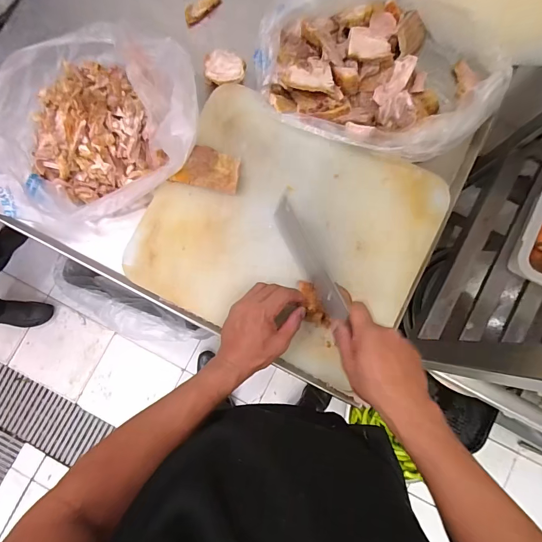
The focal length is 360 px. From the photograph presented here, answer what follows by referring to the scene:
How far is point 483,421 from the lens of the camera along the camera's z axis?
0.99m

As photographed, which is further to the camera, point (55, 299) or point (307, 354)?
point (55, 299)

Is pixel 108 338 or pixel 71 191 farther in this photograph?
pixel 108 338

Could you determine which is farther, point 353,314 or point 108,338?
point 108,338

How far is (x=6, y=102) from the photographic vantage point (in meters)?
0.46

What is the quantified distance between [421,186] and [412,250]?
10.0cm

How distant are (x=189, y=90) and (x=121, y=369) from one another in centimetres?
114.2

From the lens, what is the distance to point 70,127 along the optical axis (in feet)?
1.59

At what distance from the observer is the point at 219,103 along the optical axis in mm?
565

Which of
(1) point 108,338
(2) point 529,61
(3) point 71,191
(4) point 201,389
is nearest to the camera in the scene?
(4) point 201,389

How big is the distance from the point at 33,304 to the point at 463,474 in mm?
1431

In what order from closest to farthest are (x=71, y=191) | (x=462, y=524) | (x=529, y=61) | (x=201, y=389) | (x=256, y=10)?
(x=462, y=524) < (x=201, y=389) < (x=71, y=191) < (x=529, y=61) < (x=256, y=10)

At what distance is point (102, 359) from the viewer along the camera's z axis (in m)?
1.29

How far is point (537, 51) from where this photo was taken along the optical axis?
57.6 cm

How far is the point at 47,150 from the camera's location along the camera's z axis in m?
0.51

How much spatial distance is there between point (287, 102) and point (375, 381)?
1.368ft

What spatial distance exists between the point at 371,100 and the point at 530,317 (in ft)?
1.61

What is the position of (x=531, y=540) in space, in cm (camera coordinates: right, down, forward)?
(21.4, 22.3, 30.9)

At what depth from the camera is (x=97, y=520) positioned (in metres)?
0.30

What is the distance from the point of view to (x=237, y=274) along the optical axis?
534 millimetres

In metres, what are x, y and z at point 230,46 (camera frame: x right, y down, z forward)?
(-0.071, -0.384, 0.636)

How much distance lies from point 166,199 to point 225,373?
266mm

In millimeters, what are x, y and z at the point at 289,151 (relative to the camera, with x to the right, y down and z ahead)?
(26, -178, 555)
